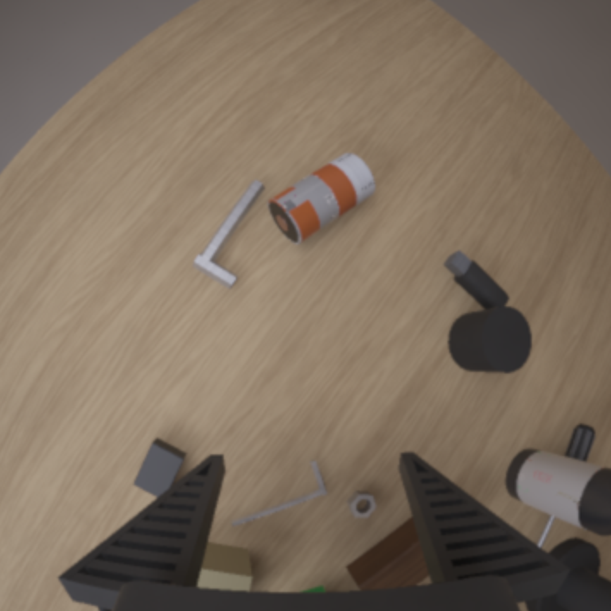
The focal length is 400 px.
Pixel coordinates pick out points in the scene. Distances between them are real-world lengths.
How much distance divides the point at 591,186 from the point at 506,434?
26.7cm

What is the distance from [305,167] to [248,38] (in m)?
0.129

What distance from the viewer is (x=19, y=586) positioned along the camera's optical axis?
188 mm

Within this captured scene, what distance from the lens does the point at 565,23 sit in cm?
142.5

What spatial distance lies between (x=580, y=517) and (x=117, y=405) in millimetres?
301

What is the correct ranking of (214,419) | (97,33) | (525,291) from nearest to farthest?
1. (214,419)
2. (525,291)
3. (97,33)

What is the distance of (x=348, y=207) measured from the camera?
0.245 metres

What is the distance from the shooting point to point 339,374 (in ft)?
0.830

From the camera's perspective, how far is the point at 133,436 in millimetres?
224

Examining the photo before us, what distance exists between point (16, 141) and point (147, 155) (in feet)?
3.367

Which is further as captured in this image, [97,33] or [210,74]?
[97,33]

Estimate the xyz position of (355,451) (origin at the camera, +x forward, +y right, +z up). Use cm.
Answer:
(24.8, 3.2, -9.5)

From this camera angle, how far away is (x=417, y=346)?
10.46 inches

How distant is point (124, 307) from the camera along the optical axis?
0.764 feet

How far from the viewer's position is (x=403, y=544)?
0.732 feet

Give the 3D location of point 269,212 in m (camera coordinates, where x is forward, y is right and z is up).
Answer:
(0.258, -0.024, 0.061)
